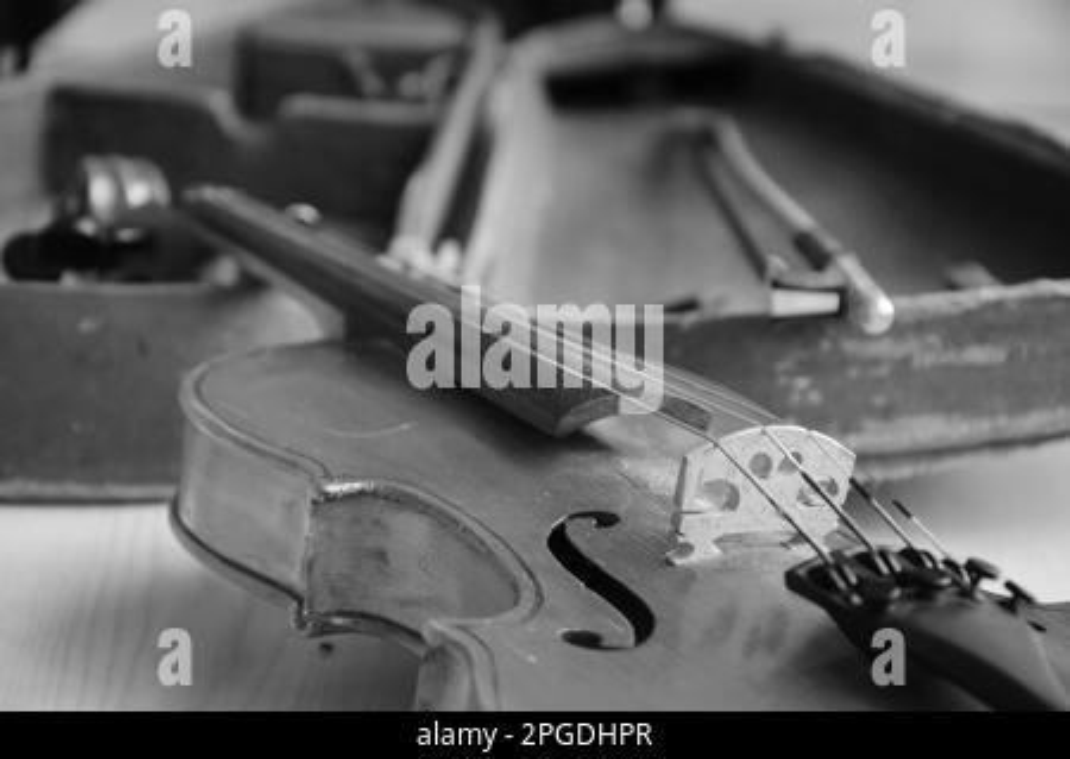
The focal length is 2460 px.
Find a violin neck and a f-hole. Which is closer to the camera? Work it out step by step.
Violin neck: pixel (469, 341), depth ≈ 62.1 cm
F-hole: pixel (600, 586), depth ≈ 53.4 cm
Depths: 53.4 < 62.1
Closer to the camera: f-hole
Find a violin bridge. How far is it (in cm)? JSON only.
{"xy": [743, 500], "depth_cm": 55.0}
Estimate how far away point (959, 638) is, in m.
0.492
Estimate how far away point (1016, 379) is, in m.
0.702
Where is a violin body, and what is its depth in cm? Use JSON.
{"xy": [495, 546], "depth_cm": 54.7}
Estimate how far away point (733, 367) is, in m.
0.679
